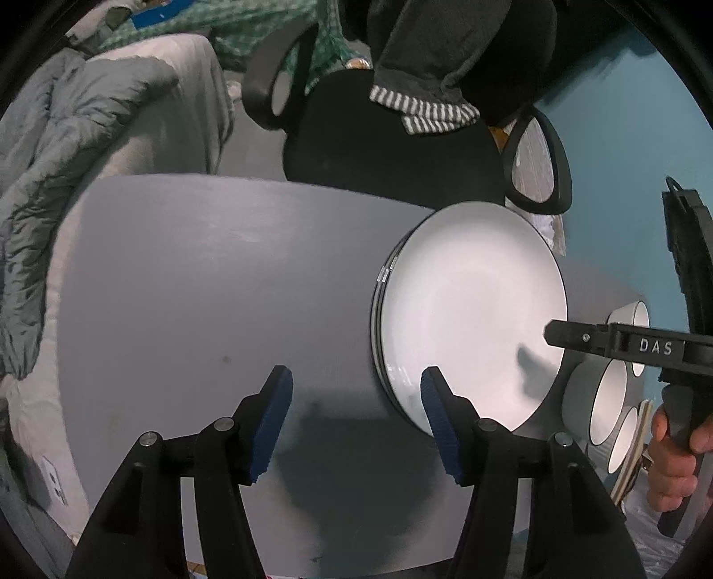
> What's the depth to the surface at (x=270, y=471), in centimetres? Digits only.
17.9
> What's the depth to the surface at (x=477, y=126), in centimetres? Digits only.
52.0
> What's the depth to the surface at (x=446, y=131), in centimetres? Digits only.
50.3
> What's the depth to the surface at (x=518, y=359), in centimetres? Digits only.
20.6
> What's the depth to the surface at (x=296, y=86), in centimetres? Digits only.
42.9
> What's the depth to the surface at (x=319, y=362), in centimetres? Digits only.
19.5
